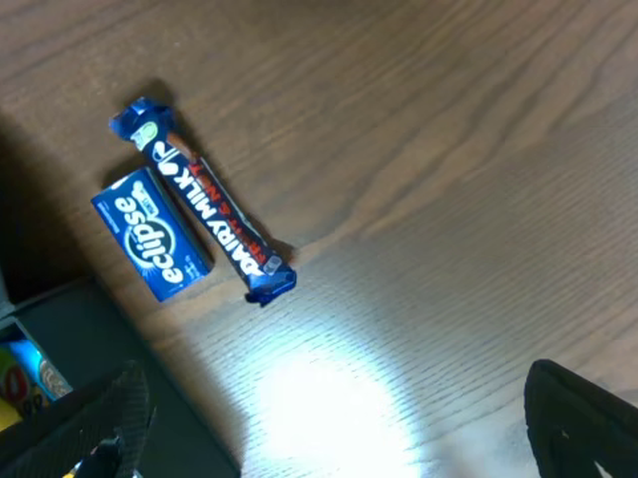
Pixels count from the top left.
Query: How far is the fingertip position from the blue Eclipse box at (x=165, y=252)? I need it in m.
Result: The blue Eclipse box is 0.202 m away.
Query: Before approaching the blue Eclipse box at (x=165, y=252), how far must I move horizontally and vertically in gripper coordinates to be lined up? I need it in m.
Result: Move the gripper 0.104 m left and 0.049 m down.
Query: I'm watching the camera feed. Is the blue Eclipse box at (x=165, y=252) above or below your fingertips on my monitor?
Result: The blue Eclipse box at (x=165, y=252) appears above the fingertips in the 2D image.
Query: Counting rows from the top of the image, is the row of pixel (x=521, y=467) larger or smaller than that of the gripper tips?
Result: The row number is larger for pixel (x=521, y=467).
